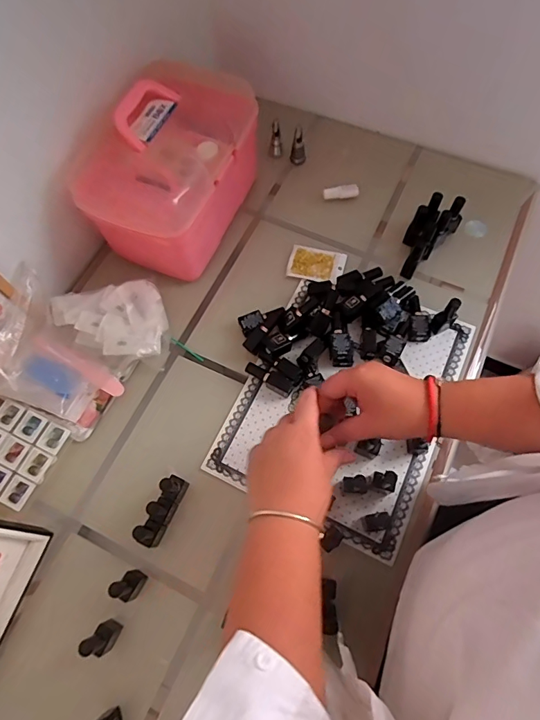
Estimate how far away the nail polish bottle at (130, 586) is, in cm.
55.2
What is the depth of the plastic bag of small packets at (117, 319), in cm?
72.0
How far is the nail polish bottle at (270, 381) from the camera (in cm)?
67.8
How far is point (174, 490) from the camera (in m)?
0.580
